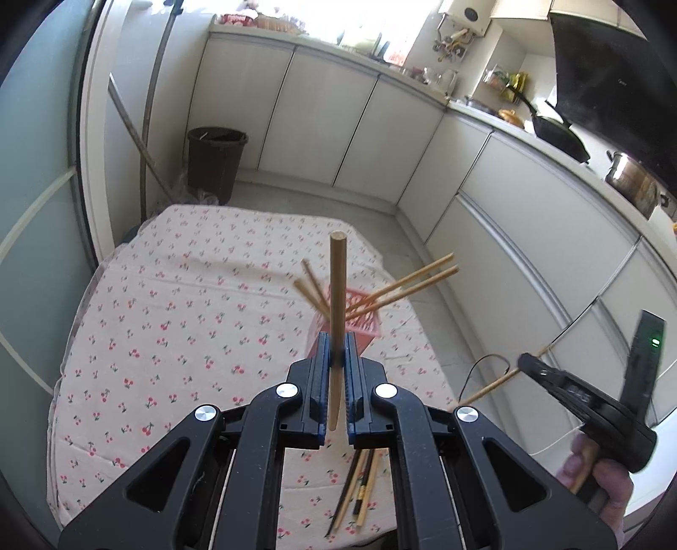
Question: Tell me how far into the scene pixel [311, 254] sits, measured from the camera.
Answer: Roughly 0.542 meters from the viewpoint.

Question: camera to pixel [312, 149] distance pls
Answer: Looks like 1.159 meters.

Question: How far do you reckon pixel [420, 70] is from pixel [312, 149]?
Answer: Just about 0.975 meters.

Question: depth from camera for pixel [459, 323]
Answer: Pixel [459, 323] sits about 0.978 meters away.

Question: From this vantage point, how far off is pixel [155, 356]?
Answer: I'd estimate 0.276 meters.

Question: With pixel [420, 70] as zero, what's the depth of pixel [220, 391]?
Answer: Looks like -0.952 meters.

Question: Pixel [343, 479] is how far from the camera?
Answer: Depth: 0.251 meters.

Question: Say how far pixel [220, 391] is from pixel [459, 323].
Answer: Estimated: 0.949 meters.

